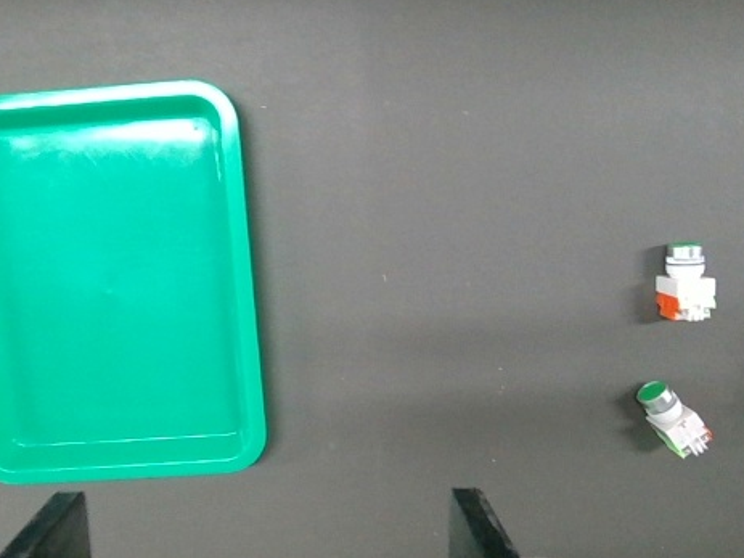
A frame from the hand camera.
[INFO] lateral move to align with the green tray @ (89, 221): 7.2 in left
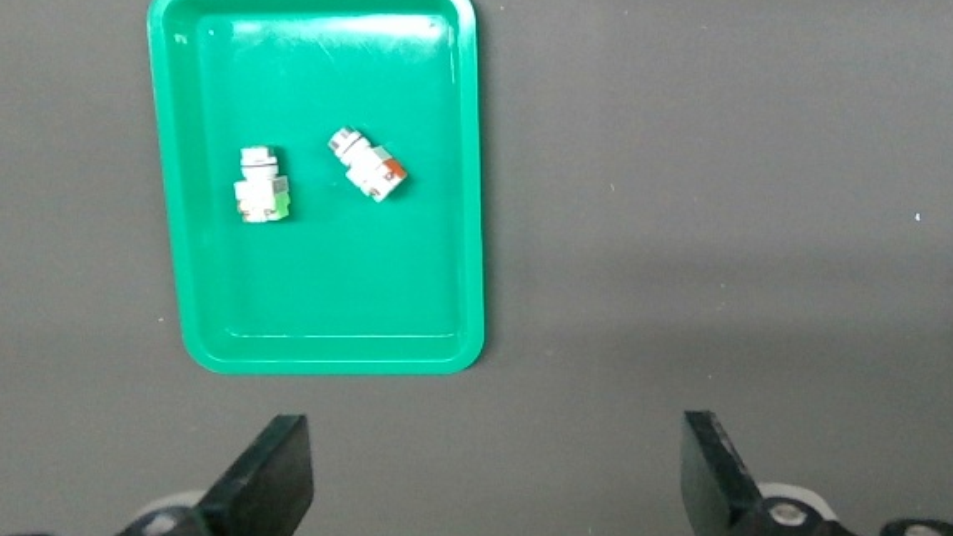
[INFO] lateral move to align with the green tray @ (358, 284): 6.0 in left
